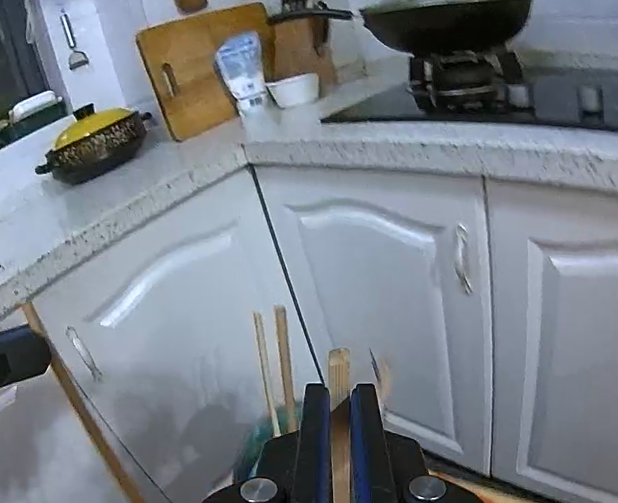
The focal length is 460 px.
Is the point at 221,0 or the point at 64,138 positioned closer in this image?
the point at 64,138

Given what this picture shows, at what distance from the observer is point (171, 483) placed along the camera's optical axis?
815mm

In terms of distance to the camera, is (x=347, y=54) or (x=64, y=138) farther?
(x=347, y=54)

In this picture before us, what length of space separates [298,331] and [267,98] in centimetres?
55.3

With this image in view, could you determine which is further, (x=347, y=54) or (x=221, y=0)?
(x=347, y=54)

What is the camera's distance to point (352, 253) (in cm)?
78.4

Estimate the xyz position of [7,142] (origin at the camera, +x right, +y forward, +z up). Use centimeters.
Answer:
(-78.3, 98.4, 29.3)

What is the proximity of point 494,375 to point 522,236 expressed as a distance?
271mm

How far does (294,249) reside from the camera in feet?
2.947

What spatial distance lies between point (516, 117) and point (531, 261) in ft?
0.614

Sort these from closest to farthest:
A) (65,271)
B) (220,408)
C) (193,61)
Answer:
(65,271), (220,408), (193,61)

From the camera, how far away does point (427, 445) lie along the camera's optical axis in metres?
0.933

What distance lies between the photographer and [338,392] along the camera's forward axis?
119mm

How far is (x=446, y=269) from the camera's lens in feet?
2.150

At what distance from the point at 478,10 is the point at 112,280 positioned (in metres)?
0.720

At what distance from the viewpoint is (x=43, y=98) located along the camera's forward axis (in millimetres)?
1027

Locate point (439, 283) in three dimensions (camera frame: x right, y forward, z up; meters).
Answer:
(0.198, 0.679, -0.047)

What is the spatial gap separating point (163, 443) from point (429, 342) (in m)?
0.531

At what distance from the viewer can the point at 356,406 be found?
0.362ft

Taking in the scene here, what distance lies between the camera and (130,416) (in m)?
0.732

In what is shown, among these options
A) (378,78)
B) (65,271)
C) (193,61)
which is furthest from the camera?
(378,78)

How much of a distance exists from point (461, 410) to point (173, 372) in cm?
54.3

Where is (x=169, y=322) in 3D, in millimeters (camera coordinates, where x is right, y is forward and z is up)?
(-246, 776, -121)
